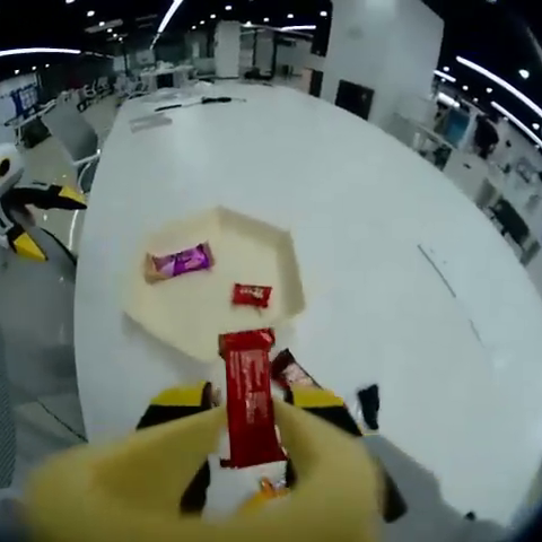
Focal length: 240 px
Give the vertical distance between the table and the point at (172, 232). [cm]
2.2
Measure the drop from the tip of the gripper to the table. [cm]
11.0
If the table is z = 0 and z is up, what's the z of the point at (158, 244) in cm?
1.7
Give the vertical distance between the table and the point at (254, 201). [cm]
0.0
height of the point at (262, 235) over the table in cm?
1.9
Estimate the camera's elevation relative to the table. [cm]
24.5
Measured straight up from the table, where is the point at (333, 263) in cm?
0.0
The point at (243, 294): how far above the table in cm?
1.7
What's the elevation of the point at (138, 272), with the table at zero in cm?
2.4
